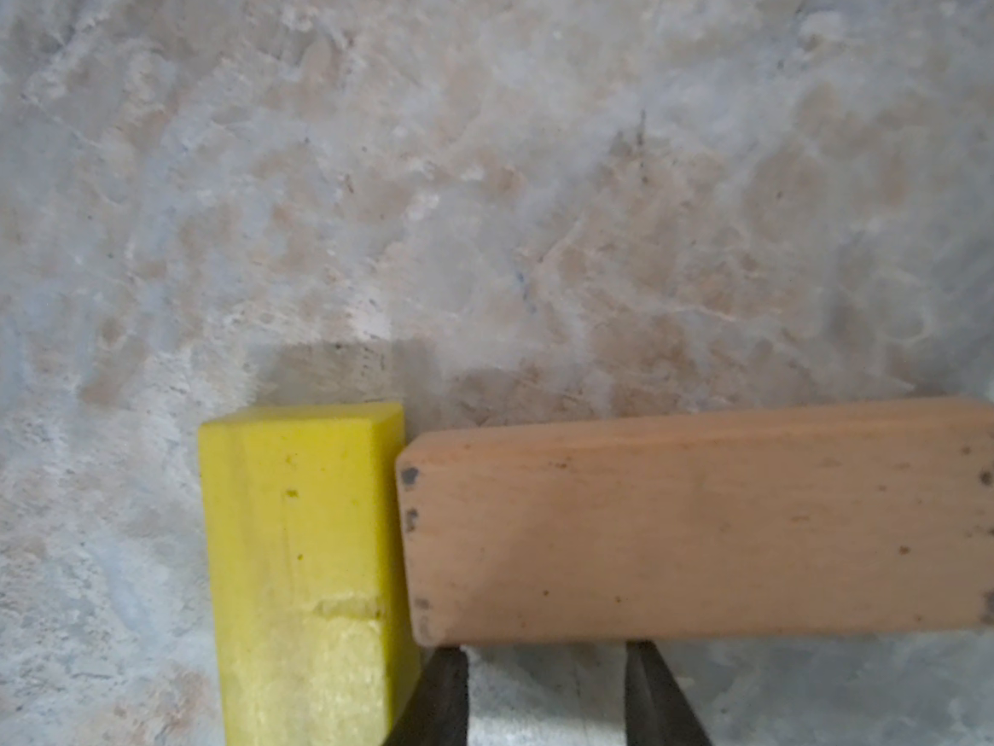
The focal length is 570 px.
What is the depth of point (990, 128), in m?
0.091
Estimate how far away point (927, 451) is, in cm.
8.1
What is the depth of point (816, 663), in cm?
10.0
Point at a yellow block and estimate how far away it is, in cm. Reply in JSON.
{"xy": [316, 646], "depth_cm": 9.2}
